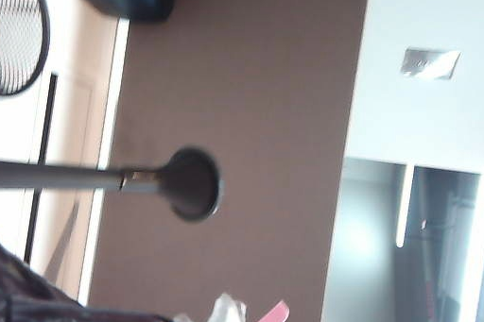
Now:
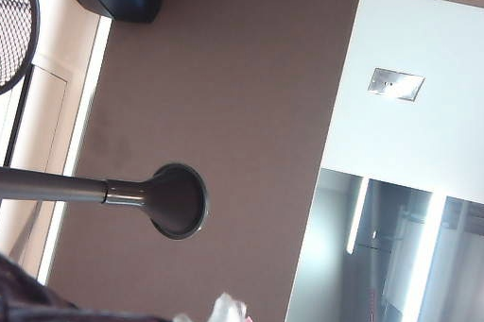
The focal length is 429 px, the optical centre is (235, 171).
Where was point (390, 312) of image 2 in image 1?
[448, 304]
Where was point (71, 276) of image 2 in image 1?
[111, 276]
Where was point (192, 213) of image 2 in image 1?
[207, 196]
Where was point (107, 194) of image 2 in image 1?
[123, 182]
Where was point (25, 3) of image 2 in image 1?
[34, 7]
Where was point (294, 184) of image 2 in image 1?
[322, 168]
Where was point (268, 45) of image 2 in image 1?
[284, 31]
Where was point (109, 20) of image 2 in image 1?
[126, 23]
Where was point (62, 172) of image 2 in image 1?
hidden
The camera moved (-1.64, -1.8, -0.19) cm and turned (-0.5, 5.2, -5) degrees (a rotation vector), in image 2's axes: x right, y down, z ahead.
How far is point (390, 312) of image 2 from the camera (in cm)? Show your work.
Same point in image 1: (448, 304)
Lens distortion: small
Corrected for the turn = (448, 304) rotated by (0.5, -5.2, 5) degrees = (389, 311)
Disparity in x = 389 - 390 = -1 px, too small to triangulate
Estimated depth ~ 406.5 cm
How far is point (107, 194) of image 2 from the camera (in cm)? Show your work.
Same point in image 1: (123, 182)
Lens distortion: small
Corrected for the turn = (123, 182) rotated by (0.5, -5.2, 5) degrees = (80, 167)
Disparity in x = 80 - 107 = -27 px
Pixels from centre = 80 - 235 = -155 px
Depth = (focal length * move right - pixels from centre * move ahead) / disparity = (429 * (-1.64) - (-155) * (-0.19)) / (-27) = (-703.56 - 29.45) / (-27) = -733.01 / (-27) = 27.1 cm
